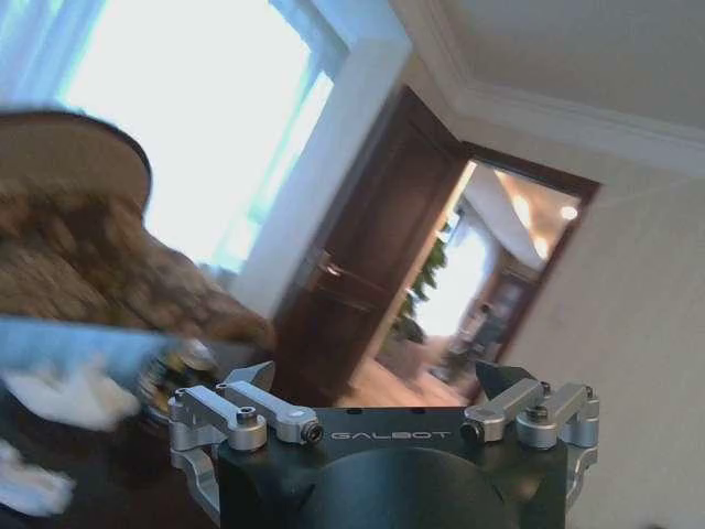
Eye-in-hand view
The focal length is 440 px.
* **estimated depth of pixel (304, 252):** 2.48 m
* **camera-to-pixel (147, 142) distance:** 2.44 m
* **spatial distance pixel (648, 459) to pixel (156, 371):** 2.43 m
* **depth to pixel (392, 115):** 2.37 m
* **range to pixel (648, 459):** 2.11 m
